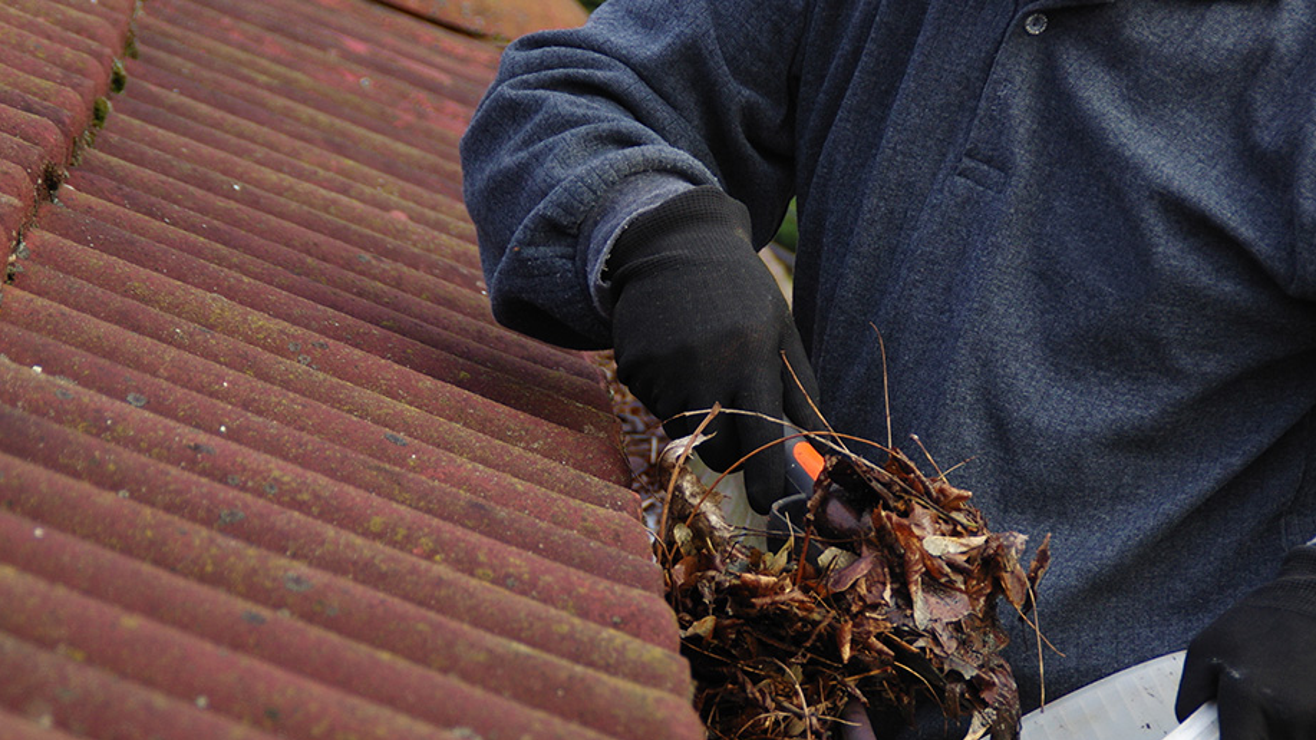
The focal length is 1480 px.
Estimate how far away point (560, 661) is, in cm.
59.9
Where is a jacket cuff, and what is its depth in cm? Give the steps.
Pixel: (617, 223)
Edge pixels: (586, 286), (656, 172)
Apparent size = √((656 - 586)² + (286 - 172)²) = 134 px
Actual size ≈ 7.4 cm
Distance = focal length · actual size / apparent size = 1480 · 7.4 / 134 = 81.7 cm
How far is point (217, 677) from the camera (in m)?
0.535
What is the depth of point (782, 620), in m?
0.735
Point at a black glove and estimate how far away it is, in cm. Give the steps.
Pixel: (709, 334)
Edge pixels: (660, 204), (775, 498)
Apparent size = √((775 - 660)² + (498 - 204)²) = 316 px
Actual size ≈ 17.1 cm
Distance = focal length · actual size / apparent size = 1480 · 17.1 / 316 = 80.1 cm
